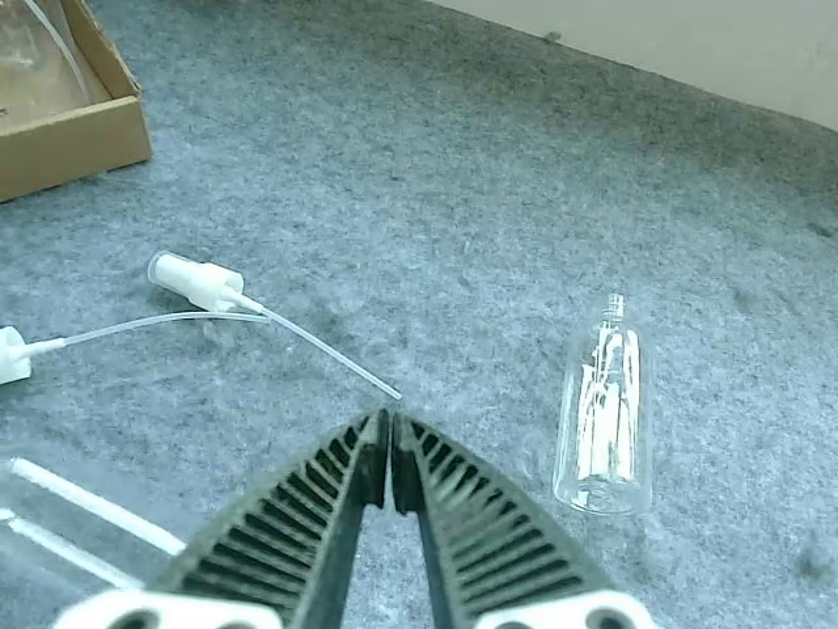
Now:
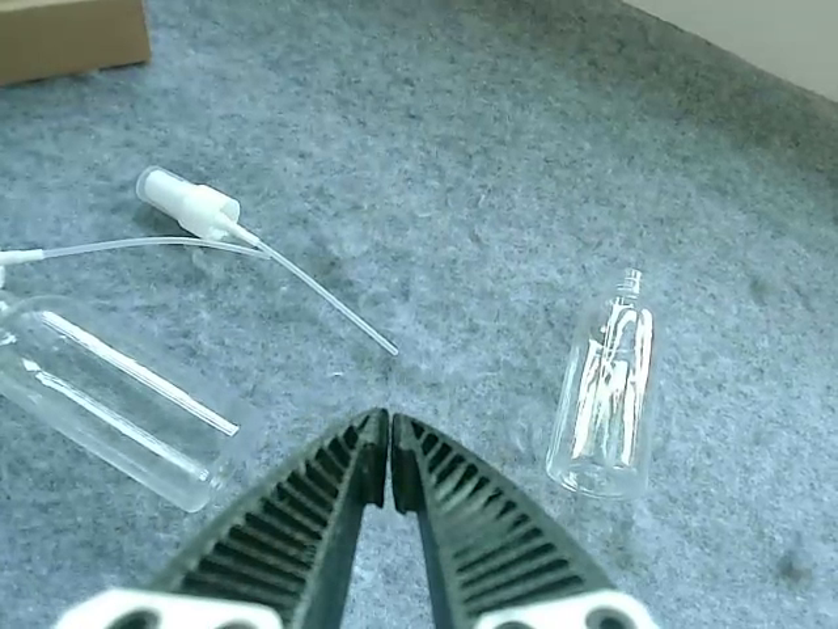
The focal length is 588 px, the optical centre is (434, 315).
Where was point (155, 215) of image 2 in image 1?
[166, 295]
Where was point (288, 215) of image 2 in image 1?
[288, 281]
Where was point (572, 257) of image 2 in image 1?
[559, 289]
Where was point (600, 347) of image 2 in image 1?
[593, 371]
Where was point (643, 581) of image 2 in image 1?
[663, 593]
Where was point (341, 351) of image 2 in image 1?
[348, 402]
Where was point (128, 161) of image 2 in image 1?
[139, 250]
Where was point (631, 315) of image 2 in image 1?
[618, 337]
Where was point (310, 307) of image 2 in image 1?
[316, 363]
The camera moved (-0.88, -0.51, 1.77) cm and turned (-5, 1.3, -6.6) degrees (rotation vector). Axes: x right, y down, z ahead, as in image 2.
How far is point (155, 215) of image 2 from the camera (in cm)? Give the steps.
In image 1: (166, 295)
Lens distortion: small
With the camera's turn undone = (166, 295) rotated by (5, -1.3, 6.6) degrees = (154, 211)
Parallax in y = 211 - 215 = -4 px, too small to triangulate
Depth ≈ 27.0 cm
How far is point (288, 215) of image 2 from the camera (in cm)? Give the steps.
In image 1: (288, 281)
Lens distortion: small
With the camera's turn undone = (288, 281) rotated by (5, -1.3, 6.6) degrees = (280, 211)
Parallax in x = 280 - 288 = -8 px, too small to triangulate
Depth ≈ 28.9 cm
